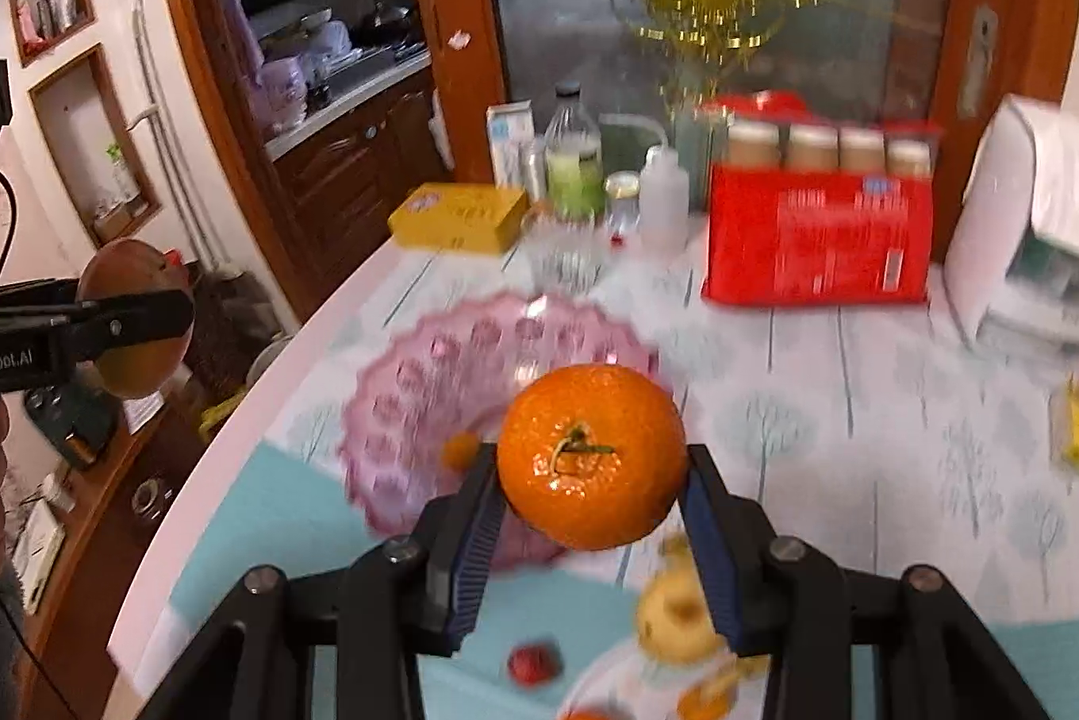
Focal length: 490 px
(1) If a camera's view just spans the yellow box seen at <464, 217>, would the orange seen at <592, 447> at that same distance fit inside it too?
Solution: yes
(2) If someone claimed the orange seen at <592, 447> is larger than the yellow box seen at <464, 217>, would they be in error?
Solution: yes
